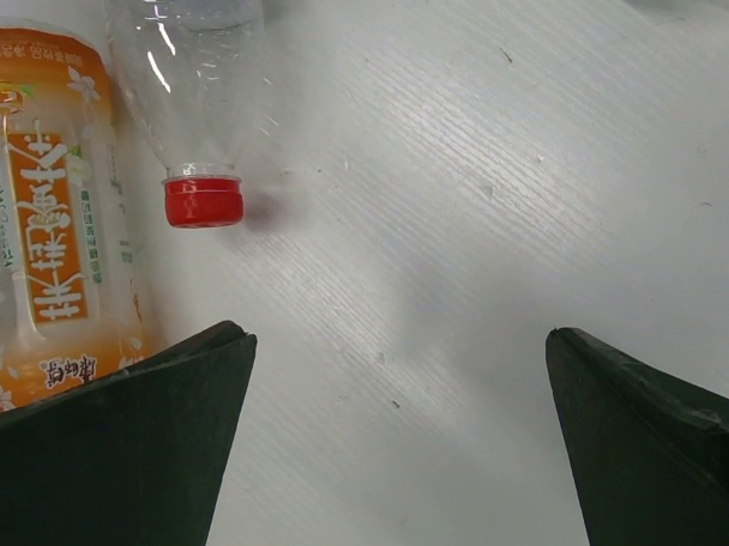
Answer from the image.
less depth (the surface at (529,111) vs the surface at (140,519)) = the surface at (140,519)
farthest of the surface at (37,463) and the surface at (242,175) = the surface at (242,175)
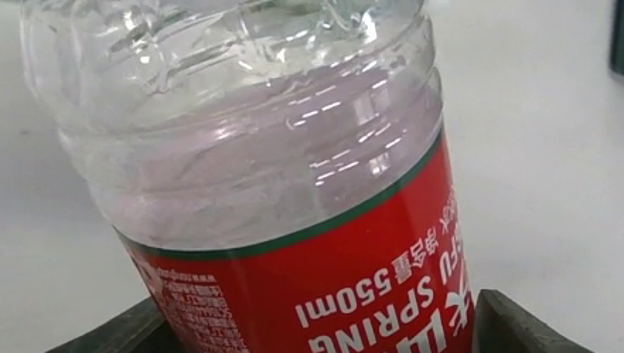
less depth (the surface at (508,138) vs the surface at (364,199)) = the surface at (364,199)
